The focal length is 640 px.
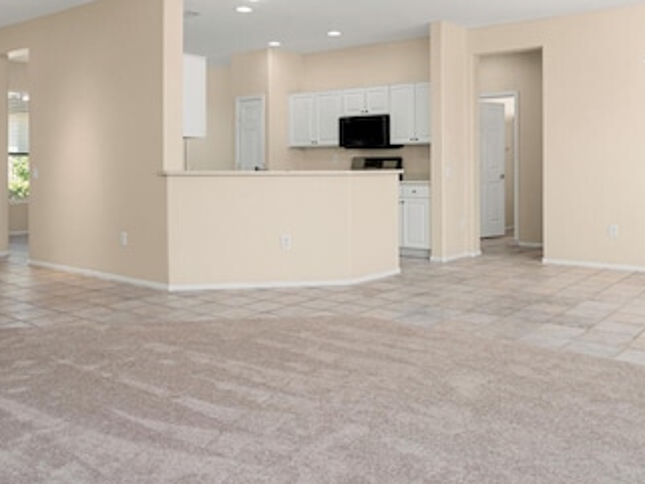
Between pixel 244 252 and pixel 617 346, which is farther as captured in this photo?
pixel 244 252

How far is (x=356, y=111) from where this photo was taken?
26.6 ft

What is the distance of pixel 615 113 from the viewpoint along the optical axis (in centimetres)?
610

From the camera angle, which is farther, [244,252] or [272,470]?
[244,252]

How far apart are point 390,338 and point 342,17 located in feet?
12.9

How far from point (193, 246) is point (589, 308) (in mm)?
3140

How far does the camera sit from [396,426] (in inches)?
102

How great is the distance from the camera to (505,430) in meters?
2.54

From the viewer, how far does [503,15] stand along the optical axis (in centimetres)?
636

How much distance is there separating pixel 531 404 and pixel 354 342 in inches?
49.0

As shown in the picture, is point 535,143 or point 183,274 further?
point 535,143

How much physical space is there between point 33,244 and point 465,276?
443 cm

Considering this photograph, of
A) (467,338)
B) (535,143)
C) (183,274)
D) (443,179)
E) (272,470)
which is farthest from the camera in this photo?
(535,143)

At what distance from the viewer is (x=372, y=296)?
16.9 feet

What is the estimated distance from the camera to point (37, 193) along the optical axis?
6.83 m

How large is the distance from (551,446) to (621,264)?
4.45m

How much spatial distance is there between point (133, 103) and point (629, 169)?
4706 millimetres

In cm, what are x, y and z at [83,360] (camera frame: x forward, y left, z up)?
(356, 125, -61)

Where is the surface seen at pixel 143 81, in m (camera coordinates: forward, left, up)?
(5.48, 1.52, 1.39)

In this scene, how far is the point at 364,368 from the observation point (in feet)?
10.9

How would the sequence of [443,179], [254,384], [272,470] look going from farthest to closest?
[443,179], [254,384], [272,470]

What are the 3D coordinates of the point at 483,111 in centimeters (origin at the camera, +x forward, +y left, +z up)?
(865, -223, 182)

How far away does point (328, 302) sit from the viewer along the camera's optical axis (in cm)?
495
